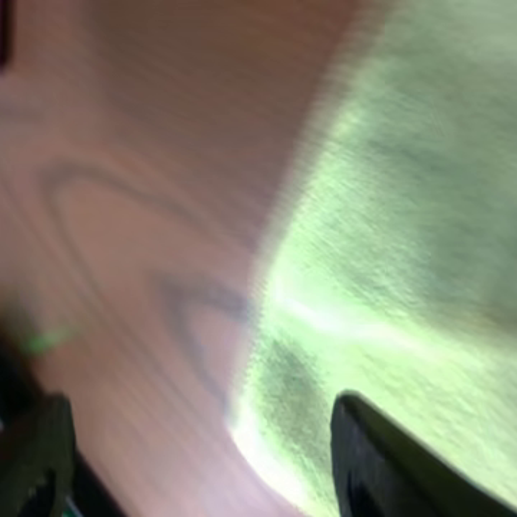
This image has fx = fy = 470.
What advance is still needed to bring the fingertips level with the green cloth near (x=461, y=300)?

approx. 36 millimeters

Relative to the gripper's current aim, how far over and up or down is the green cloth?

71 millimeters right, 9 millimeters up

